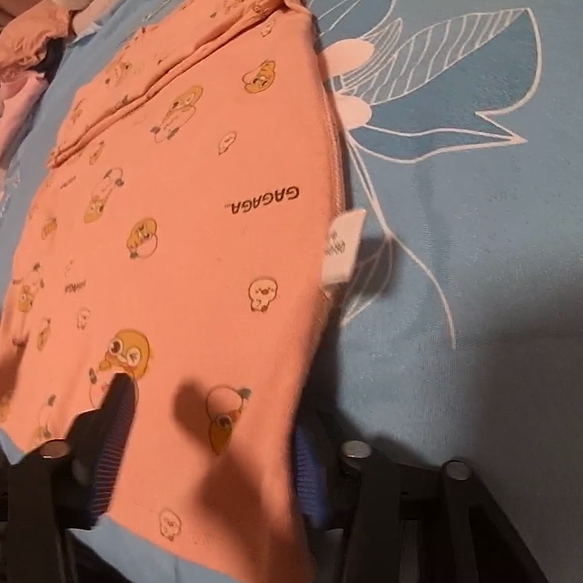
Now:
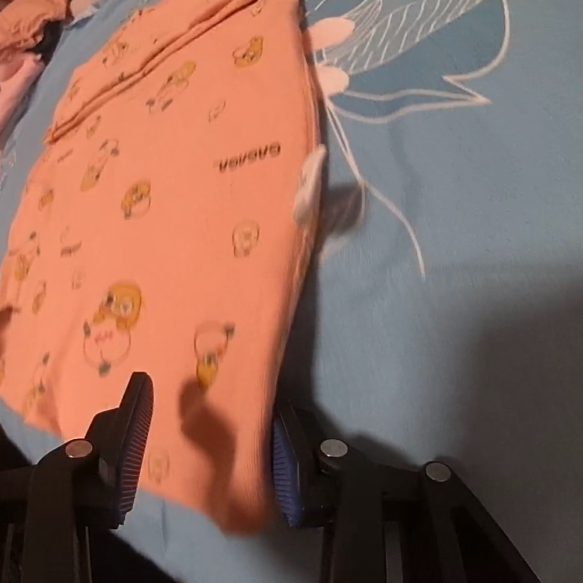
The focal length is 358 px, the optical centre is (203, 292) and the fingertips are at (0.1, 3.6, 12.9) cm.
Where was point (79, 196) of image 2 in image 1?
[83, 228]
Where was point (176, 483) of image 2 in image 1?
[192, 542]
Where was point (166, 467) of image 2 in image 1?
[180, 525]
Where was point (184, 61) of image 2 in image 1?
[191, 84]
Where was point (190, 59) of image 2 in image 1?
[197, 82]
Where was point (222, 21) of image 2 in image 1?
[229, 41]
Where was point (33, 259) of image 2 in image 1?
[37, 291]
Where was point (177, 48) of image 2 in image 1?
[183, 70]
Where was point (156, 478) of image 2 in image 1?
[169, 535]
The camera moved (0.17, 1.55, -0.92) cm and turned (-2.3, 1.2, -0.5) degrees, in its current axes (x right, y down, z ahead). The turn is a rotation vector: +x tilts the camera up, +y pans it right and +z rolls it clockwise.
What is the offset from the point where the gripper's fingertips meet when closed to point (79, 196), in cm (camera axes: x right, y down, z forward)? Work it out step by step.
In image 1: (83, 228)
Lens distortion: too large to triangulate
Estimated depth ≈ 20.0 cm
Right of the camera ≈ -7.4 cm
Down from the camera ≈ -5.8 cm
Offset = (right, down, depth) - fingertips = (-7.4, -5.8, 20.0) - (0.1, 3.6, 12.9) = (-7.5, -9.4, 7.1) cm
Between the fingers? no
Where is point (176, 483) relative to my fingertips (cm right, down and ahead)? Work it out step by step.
In image 1: (192, 542)
Lens distortion: too large to triangulate
Estimated depth ≈ 11.3 cm
Right of the camera ≈ -0.9 cm
Down from the camera ≈ 6.7 cm
Offset = (right, down, depth) - fingertips = (-0.9, 6.7, 11.3) - (0.1, 3.6, 12.9) = (-1.0, 3.1, -1.6) cm
Between the fingers? no
